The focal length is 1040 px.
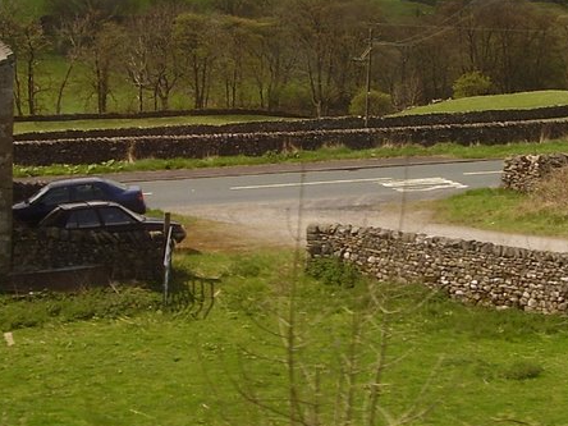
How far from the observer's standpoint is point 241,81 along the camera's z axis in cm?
6164

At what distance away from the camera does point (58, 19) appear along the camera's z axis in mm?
70045

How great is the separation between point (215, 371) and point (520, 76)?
194 feet

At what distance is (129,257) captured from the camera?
19.4 meters

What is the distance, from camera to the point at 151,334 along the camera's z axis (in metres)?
16.3

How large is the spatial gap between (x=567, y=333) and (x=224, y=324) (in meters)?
5.39

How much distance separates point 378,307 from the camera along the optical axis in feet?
21.0

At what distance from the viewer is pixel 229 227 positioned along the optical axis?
945 inches

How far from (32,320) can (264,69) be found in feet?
149

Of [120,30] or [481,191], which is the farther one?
[120,30]

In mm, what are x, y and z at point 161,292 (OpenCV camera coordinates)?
(-2133, 1377, 18510)

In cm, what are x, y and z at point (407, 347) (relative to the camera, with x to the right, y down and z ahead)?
(180, 195, 1521)

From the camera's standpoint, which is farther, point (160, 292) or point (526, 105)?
point (526, 105)

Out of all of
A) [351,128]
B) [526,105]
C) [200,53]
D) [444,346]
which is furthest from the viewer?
[200,53]

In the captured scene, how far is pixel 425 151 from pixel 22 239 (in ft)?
59.0

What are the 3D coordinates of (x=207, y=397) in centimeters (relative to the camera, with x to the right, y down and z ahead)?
(-90, 218, 1262)

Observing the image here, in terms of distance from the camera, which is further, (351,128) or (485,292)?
(351,128)

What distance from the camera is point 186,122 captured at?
4648cm

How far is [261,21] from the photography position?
205 feet

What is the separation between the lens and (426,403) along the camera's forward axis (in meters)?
12.2

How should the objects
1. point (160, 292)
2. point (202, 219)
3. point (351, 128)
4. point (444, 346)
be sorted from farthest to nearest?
point (351, 128), point (202, 219), point (160, 292), point (444, 346)

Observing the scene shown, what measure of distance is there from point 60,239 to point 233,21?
42914 millimetres

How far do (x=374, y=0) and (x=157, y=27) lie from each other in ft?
56.2
